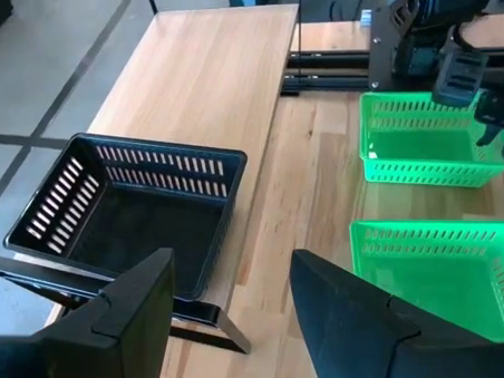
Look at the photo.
If the gripper moves 100 mm in the direction it points, is it still short of the green basket at x=457, y=267, or not?
yes
Distance from the end of the fingers to the black basket at x=133, y=196, please. In millimeters, please.
226 mm
Is the green basket at x=457, y=267 sitting left or right of the fingertips?
right
My hand camera: how far up or down to the green basket at x=457, y=267 from my aim (millimeters)?
132 mm down
